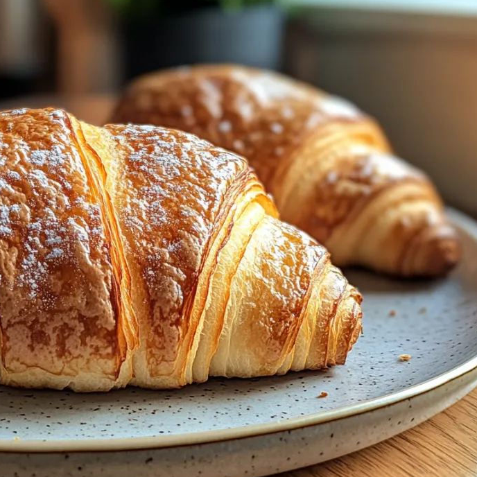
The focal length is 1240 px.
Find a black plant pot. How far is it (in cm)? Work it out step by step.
Position in the image: (203, 39)
Endpoints: (123, 46), (283, 30)
Apparent size = sqrt((283 - 123)^2 + (46 - 30)^2) = 161 px
Actual size ≈ 10.5 cm
Distance from the camera = focal length * actual size / apparent size = 1240 * 10.5 / 161 = 80.9 cm
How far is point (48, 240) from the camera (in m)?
0.46
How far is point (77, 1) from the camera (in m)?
0.95
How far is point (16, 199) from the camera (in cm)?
46.8
